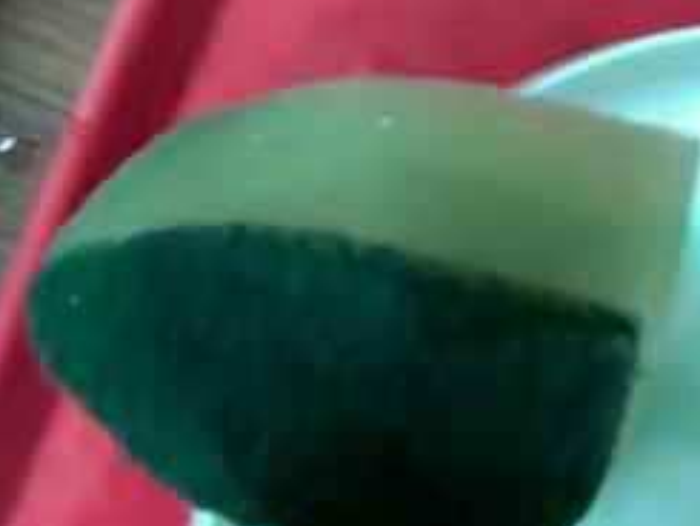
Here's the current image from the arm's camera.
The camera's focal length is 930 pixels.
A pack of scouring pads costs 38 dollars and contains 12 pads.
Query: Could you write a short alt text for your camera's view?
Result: A two-tone green sponge-like object seen up close over a red surface.
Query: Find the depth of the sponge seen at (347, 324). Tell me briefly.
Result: 0.068 metres, roughly.
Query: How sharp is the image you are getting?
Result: The image is quite blurry and soft, with little fine detail.
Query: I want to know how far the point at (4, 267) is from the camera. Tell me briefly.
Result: Around 0.150 metres.
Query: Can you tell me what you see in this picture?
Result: I see a close-up of what looks like a two-layer scrubbing sponge, pale green and dark green, in front of a red surface with a pale rounded dish-like object at the right and some greyish-brown surface in the top left corner.
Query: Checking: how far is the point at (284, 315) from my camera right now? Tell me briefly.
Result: Close to 0.070 metres.
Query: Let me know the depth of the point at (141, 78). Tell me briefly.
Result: Roughly 0.138 metres from the viewpoint.
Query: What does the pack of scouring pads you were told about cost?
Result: The pack of scouring pads costs 38 dollars.
